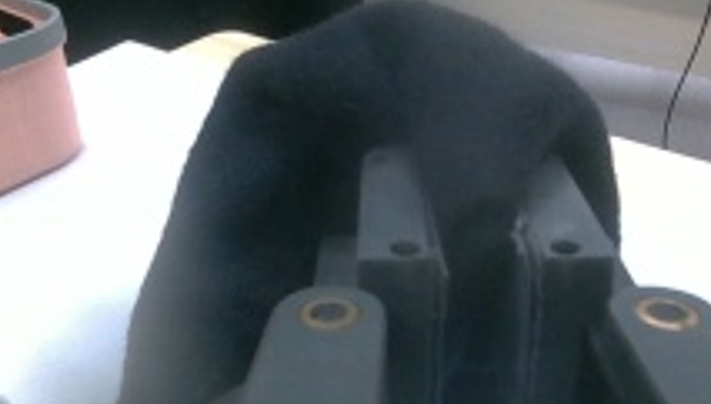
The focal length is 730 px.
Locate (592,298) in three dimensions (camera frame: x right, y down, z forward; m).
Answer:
(0.026, 0.010, 0.078)

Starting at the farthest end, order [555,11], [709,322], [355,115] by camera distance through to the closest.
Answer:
1. [555,11]
2. [355,115]
3. [709,322]

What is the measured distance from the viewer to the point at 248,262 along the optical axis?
0.380 ft

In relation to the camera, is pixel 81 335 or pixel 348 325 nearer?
pixel 348 325

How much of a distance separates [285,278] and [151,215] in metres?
0.306

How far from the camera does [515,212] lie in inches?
3.53

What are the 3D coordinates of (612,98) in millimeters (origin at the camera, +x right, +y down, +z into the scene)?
(664, -267, 1824)

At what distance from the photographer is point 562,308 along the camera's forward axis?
0.258 ft

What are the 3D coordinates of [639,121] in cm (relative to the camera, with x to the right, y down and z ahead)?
(69.1, -19.5, 172.0)

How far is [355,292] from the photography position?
7.3cm

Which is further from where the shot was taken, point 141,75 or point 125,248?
point 141,75

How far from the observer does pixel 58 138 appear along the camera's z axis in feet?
1.459

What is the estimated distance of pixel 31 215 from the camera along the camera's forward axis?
1.361 ft

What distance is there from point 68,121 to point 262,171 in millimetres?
372

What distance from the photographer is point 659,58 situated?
1421 millimetres

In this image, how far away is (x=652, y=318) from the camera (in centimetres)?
7.0

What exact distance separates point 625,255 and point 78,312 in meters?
0.259

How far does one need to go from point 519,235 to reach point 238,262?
4.9 centimetres

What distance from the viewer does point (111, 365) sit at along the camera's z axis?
1.040ft

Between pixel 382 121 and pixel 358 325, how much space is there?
0.051 m

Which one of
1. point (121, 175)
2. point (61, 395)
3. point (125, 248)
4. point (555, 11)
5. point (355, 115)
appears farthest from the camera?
point (555, 11)

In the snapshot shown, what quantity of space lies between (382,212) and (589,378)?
0.030 metres
